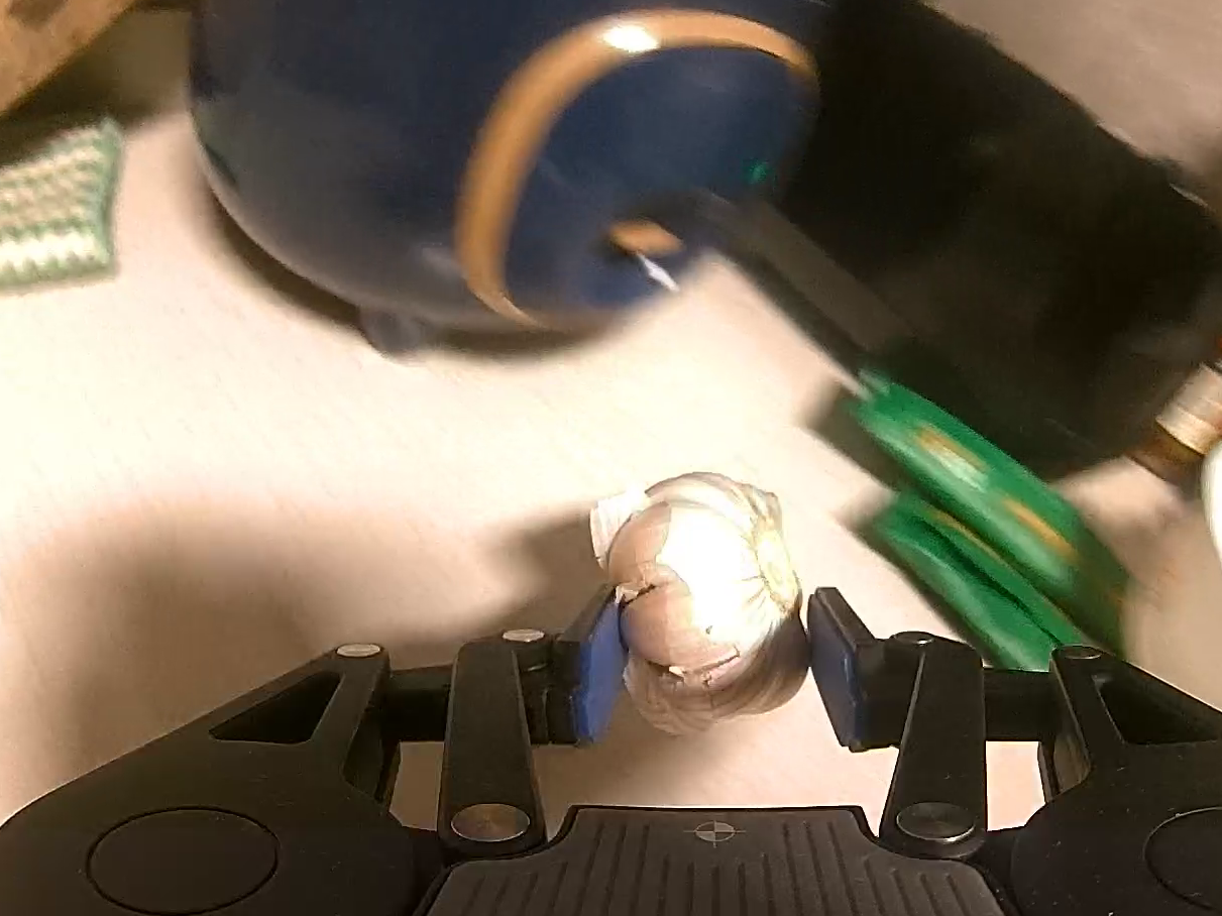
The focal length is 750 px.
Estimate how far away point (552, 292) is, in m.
0.211
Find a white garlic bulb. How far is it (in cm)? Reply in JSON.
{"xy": [710, 603], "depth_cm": 12.8}
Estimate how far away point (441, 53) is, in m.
0.153
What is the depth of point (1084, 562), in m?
0.293
